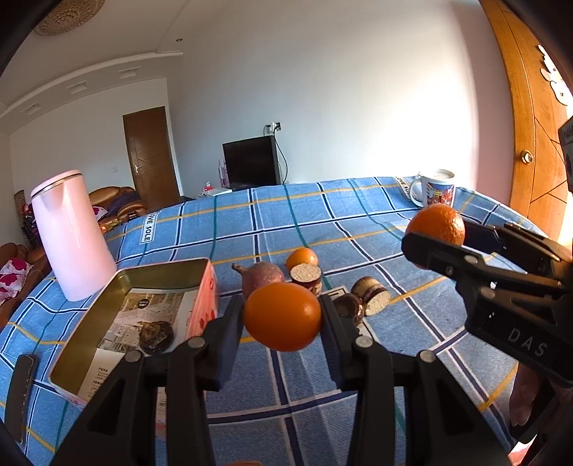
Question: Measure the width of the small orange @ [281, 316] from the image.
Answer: 3.7 centimeters, roughly.

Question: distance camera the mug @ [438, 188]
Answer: Close to 36.7 centimeters.

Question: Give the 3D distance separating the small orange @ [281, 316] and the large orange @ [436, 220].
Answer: The distance is about 10.5 centimeters.

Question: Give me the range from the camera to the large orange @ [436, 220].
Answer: The camera is 10.6 centimeters from the large orange @ [436, 220].

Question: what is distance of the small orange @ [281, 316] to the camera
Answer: Around 9.5 centimeters.

